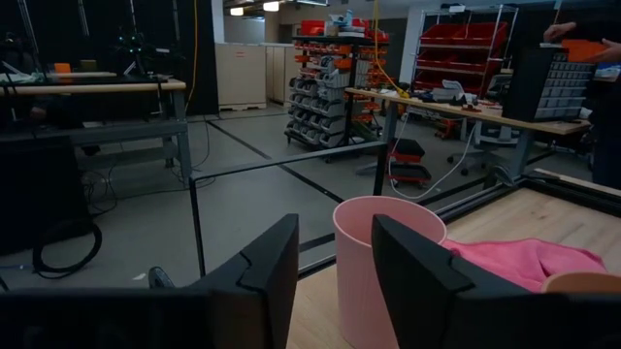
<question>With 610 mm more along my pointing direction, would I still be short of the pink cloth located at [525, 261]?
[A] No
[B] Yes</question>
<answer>A</answer>
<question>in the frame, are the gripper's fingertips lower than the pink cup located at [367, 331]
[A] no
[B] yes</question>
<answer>A</answer>
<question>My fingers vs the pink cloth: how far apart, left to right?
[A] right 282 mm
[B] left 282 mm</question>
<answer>A</answer>
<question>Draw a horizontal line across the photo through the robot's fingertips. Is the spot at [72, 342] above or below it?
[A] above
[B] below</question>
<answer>B</answer>
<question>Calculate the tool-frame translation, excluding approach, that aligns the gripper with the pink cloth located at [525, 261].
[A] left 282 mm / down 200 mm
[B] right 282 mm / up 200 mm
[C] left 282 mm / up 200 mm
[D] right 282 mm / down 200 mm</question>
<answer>D</answer>
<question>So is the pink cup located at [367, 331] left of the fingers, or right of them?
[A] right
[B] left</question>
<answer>A</answer>
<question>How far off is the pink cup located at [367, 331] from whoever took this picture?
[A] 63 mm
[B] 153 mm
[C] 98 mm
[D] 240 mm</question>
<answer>D</answer>
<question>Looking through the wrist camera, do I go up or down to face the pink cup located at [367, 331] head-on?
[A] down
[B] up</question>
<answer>A</answer>
